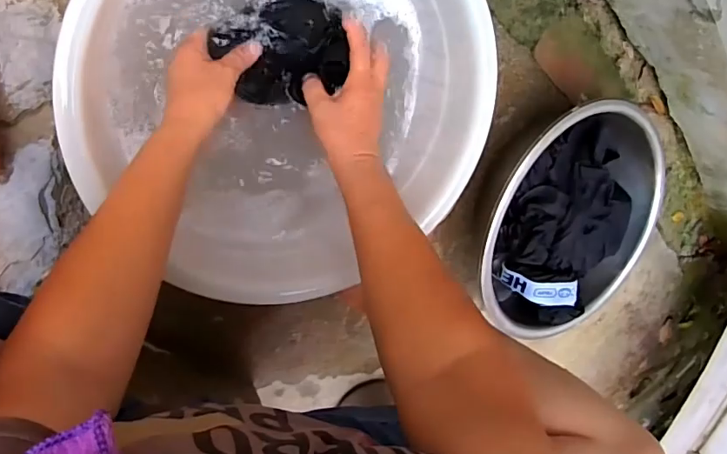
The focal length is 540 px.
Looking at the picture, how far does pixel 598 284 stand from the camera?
34.28 inches

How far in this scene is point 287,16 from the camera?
46.6 centimetres

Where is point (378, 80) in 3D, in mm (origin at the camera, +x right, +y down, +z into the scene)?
(18, -141, 511)

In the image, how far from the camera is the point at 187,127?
1.301 ft

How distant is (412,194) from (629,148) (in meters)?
0.44

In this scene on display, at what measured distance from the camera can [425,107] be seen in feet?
1.85

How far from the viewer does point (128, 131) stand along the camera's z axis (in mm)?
446

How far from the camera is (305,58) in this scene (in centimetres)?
49.4

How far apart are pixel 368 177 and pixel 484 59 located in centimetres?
16.0

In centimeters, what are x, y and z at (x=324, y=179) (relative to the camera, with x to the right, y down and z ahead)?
(-4.0, -4.7, 54.4)

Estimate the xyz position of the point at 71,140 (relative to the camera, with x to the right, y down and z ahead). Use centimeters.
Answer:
(-22.4, -6.8, 36.9)

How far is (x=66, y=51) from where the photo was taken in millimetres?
344

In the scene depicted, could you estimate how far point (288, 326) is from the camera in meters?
0.76

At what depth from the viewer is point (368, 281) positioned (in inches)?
17.55
